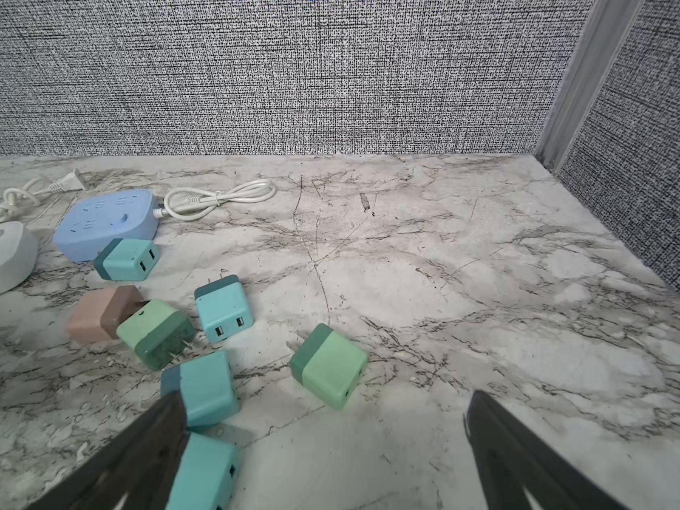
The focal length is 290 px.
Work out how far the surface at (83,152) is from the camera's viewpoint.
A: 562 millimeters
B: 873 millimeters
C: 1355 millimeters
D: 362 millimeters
A
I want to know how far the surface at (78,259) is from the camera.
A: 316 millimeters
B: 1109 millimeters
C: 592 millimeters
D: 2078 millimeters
A
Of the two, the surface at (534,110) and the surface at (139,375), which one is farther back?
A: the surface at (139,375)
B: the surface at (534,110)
B
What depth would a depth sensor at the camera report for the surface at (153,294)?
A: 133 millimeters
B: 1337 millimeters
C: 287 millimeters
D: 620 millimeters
C
